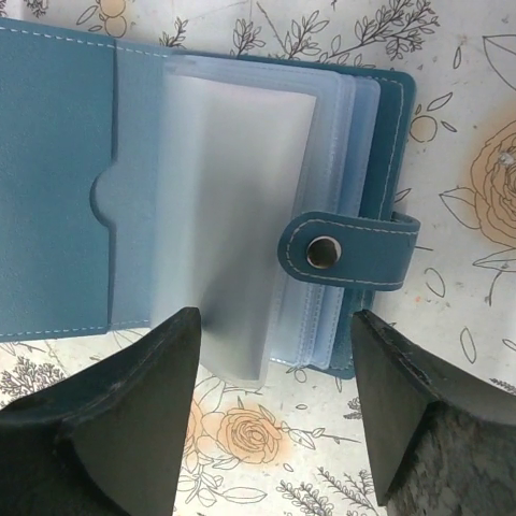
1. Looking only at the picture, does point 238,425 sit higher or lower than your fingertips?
In the picture, point 238,425 appears lower than the fingertips.
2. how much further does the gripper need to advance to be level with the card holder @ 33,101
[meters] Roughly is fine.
Looks like 0.04 meters.
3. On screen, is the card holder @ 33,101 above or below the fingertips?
In the picture, the card holder @ 33,101 is above the fingertips.
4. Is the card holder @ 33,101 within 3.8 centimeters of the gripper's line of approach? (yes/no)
no
